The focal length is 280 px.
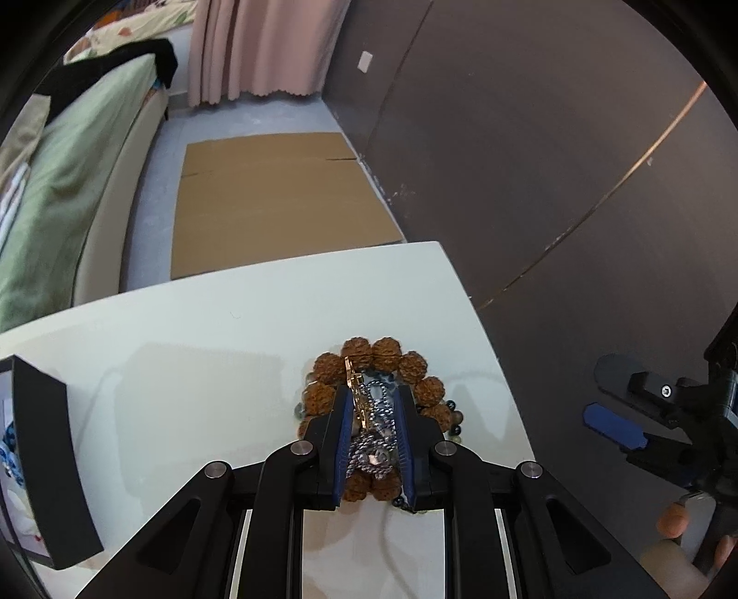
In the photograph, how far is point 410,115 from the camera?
0.684m

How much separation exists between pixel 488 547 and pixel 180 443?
0.517ft

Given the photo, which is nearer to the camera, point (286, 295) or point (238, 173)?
point (286, 295)

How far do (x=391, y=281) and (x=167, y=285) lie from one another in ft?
0.536

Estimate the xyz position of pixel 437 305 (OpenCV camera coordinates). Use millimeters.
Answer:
(51, -11, 212)

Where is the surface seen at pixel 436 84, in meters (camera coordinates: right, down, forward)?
(0.176, -0.639, 0.554)

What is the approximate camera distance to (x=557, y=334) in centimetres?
47.1

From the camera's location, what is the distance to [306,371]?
0.165 metres

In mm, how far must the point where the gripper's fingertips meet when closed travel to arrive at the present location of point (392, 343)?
40

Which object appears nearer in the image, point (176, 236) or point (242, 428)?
point (242, 428)

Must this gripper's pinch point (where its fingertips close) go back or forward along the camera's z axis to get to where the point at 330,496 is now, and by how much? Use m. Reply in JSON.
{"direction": "back", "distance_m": 0.069}

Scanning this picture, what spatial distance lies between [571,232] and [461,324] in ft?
1.254

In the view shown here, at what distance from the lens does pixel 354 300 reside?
19.4 cm

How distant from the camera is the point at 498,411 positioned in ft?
0.615

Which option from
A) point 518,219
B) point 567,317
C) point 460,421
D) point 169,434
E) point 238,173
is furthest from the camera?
point 238,173

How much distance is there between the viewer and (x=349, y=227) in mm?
827

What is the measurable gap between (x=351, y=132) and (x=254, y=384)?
1.204 meters

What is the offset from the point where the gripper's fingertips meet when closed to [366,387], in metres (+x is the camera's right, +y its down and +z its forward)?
(-0.003, 0.002, 0.023)

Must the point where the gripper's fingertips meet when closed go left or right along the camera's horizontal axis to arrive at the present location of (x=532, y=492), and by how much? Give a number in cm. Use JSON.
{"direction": "right", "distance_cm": 4.1}

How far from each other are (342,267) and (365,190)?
32.74 inches

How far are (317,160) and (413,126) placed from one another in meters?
0.408

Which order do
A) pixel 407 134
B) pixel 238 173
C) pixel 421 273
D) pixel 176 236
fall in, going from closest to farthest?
pixel 421 273, pixel 176 236, pixel 407 134, pixel 238 173

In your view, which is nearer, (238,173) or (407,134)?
(407,134)

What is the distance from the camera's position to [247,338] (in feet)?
0.531

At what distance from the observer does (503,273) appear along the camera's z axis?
0.569 meters

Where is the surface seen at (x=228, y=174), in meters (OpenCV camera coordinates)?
(-0.491, -0.499, 0.791)

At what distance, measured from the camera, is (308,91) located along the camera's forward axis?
1.092 meters
